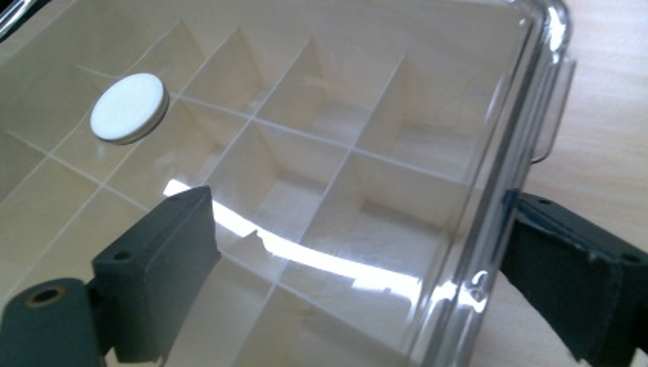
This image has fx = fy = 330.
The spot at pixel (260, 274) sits 12 centimetres from the camera.
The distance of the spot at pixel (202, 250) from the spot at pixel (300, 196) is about 11 centimetres.
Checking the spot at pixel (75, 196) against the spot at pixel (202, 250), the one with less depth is the spot at pixel (202, 250).
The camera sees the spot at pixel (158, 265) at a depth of 7 centimetres.
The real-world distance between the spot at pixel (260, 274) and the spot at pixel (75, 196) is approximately 16 centimetres.
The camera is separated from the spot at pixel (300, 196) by 19 centimetres.
